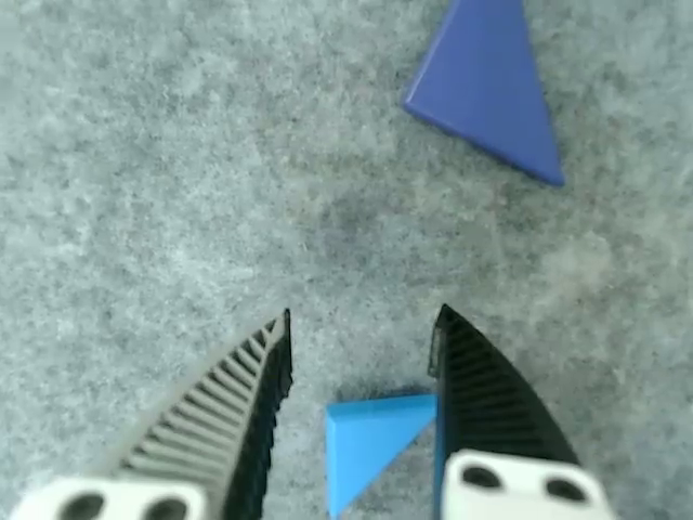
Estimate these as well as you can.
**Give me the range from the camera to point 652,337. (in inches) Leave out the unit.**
5.8

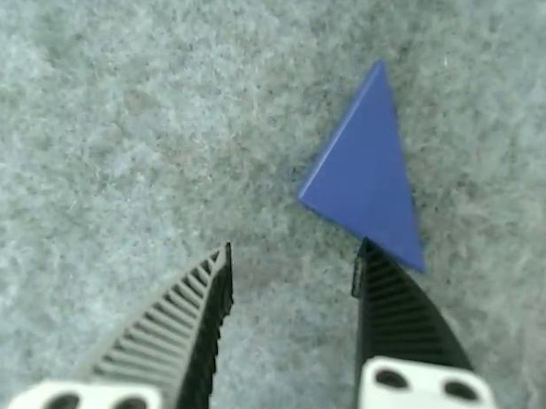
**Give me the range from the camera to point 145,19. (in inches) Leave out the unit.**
4.8

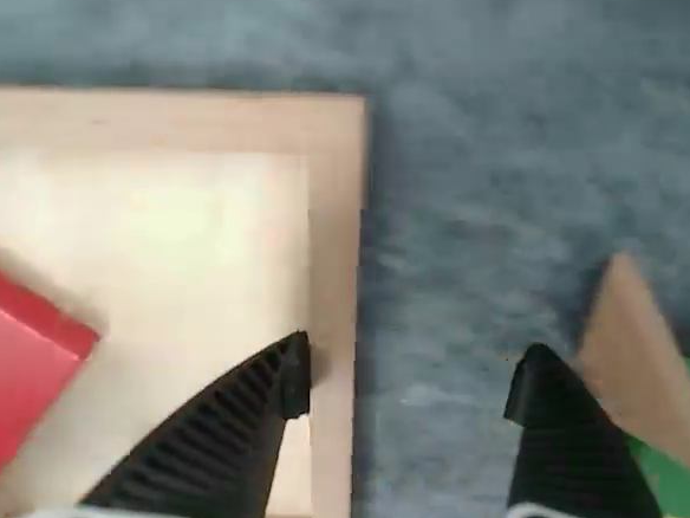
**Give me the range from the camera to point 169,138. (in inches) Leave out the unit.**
3.7

